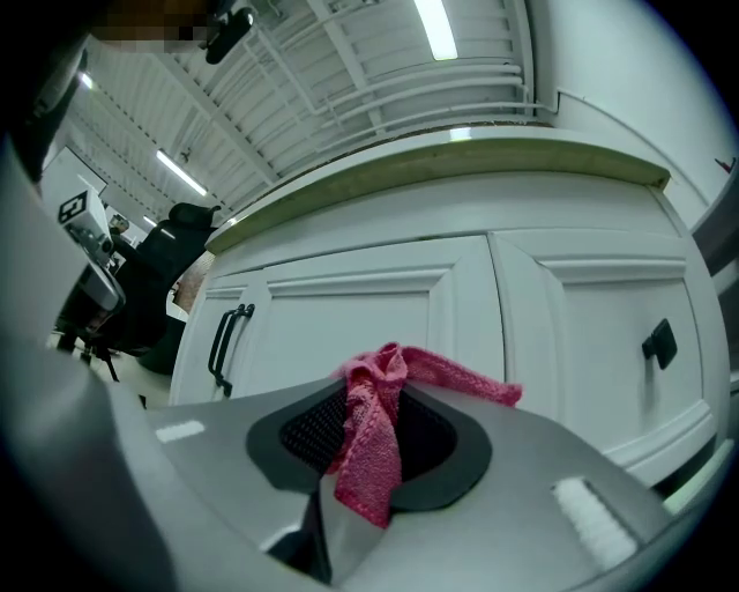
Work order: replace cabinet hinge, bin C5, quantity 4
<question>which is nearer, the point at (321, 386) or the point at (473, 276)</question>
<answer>The point at (321, 386) is in front.</answer>
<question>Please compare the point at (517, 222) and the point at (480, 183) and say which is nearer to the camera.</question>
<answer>the point at (517, 222)</answer>
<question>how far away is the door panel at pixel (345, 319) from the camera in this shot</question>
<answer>Depth: 146 mm.</answer>
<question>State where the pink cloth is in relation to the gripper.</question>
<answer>The pink cloth is between the gripper's fingers.</answer>
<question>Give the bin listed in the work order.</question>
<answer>Bin C5</answer>
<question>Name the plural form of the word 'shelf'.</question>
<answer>Shelves</answer>
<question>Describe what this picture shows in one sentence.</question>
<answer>A gripper holds a pink cloth in front of white cabinets with black handles, in a room with an exposed white ceiling.</answer>
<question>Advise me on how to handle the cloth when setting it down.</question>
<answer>Lower it onto a clear surface before opening the gripper, so it doesn't drop or snag.</answer>
